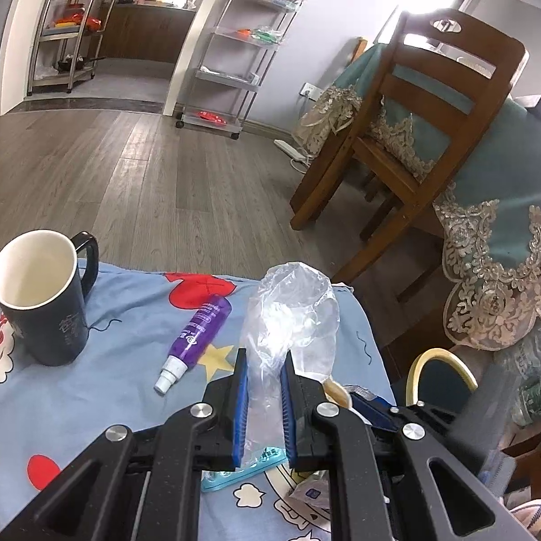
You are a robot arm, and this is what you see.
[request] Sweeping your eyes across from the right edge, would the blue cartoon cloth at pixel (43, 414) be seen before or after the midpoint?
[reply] after
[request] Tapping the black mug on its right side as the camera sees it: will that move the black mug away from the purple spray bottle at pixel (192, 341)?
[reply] yes
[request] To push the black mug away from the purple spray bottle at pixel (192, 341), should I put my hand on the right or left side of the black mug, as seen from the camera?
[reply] right
